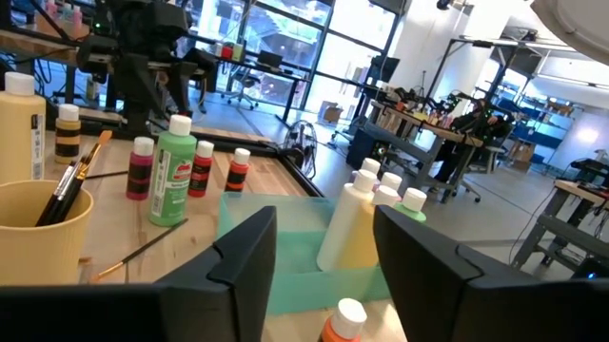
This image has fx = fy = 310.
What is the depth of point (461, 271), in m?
0.063
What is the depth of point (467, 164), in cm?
344.2
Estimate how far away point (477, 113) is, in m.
3.358
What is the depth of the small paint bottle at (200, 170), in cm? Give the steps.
Actual size ≈ 10.3 cm
Edge pixels: (195, 197), (207, 142)
Apparent size = √((207 - 195)² + (197 - 142)²) = 56 px
Depth = focal length × actual size / apparent size = 310 × 10.3 / 56 = 57.0 cm
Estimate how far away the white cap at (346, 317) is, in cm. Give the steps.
Actual size ≈ 2.5 cm
Edge pixels: (335, 312), (362, 325)
Apparent size = √((362 - 335)² + (325 - 312)²) = 30 px
Depth = focal length × actual size / apparent size = 310 × 2.5 / 30 = 25.8 cm
